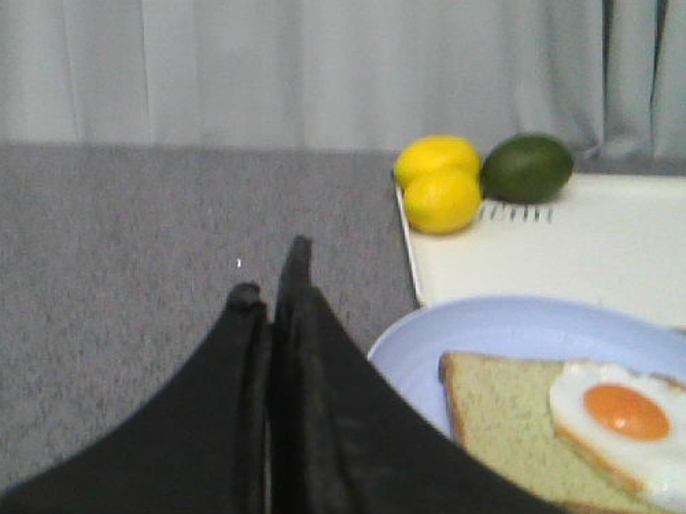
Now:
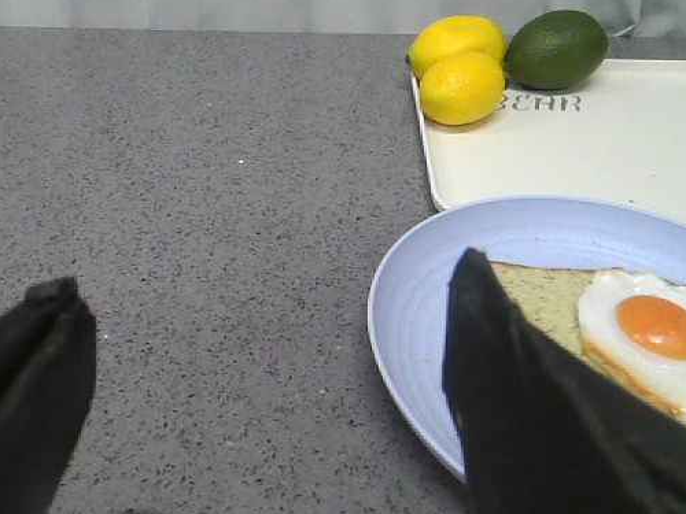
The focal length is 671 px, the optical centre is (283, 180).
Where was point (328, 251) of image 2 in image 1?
hidden
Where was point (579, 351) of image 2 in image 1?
[551, 434]
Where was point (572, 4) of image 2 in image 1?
[541, 127]
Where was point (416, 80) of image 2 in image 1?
[400, 192]
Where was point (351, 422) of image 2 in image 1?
hidden
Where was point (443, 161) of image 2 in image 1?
[426, 264]
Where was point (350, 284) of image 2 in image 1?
hidden
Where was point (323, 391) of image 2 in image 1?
hidden
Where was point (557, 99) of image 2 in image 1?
[530, 211]
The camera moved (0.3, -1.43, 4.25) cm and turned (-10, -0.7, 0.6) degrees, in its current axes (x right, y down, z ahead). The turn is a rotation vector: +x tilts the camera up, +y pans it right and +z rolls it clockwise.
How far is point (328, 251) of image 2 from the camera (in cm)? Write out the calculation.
Match in image 1: hidden, so can't triangulate
Depth by eye ≈ 42.2 cm
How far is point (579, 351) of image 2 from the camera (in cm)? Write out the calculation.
Match in image 1: (551, 434)
Lens distortion: small
With the camera's turn undone = (551, 434) rotated by (10, 0.7, -0.6) degrees = (549, 305)
Disparity in y = 305 − 351 = -46 px
Pixels from centre = 305 − 180 = 125 px
Depth = (focal length × move down − pixels from centre × move ahead) ÷ disparity = (671 × (-1.43) − 125 × 4.25) ÷ (-46) = (-959.53 − 531.25) ÷ (-46) = -1490.78 ÷ (-46) = 32.4 cm
